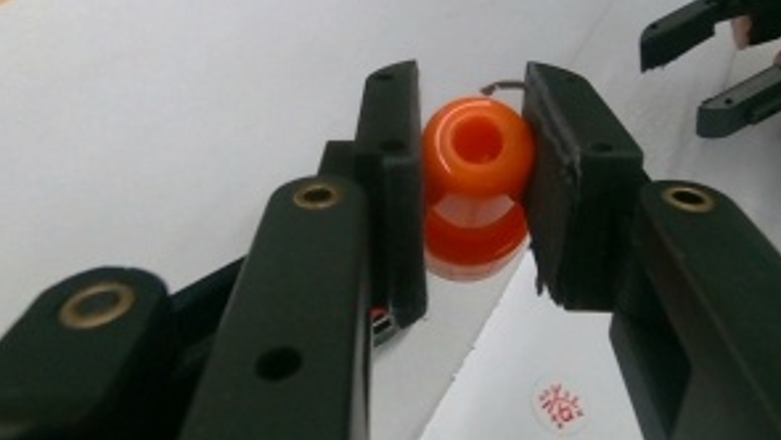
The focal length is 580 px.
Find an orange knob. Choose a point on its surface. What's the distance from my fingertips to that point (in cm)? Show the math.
Where the fingertips would meet: at (457, 142), depth ≈ 10.8 cm
Orange knob: at (475, 133), depth ≈ 10.4 cm
Ahead = object depth − fingertip depth = 10.4 − 10.8 = -0.4 cm
Right of the fingertips ≈ 0.3 cm
Down from the fingertips ≈ -0.1 cm
Straight-line distance = √(ahead² + right² + down²) = √((-0.4)² + 0.3² + (-0.1)²) = 0.5 cm
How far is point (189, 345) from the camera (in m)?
0.069
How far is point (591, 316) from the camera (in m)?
0.251
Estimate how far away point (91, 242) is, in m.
0.238
